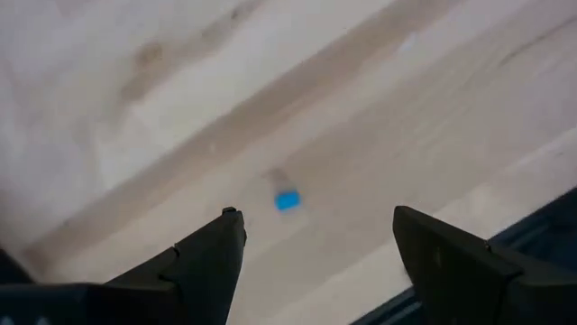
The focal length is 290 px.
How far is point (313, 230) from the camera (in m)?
0.214
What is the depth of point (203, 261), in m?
0.069
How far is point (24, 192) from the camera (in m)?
0.186
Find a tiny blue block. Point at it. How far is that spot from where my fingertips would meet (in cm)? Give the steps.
Where the fingertips would meet: pixel (317, 216), depth ≈ 11.0 cm
Tiny blue block: pixel (288, 200), depth ≈ 20.5 cm
Forward = object depth - fingertip depth = 20.5 - 11.0 = 9.5 cm
Right of the fingertips ≈ -1.2 cm
Down from the fingertips ≈ 0.6 cm
Straight-line distance = sqrt(forward^2 + right^2 + down^2) = sqrt(9.5^2 + (-1.2)^2 + 0.6^2) = 9.6 cm
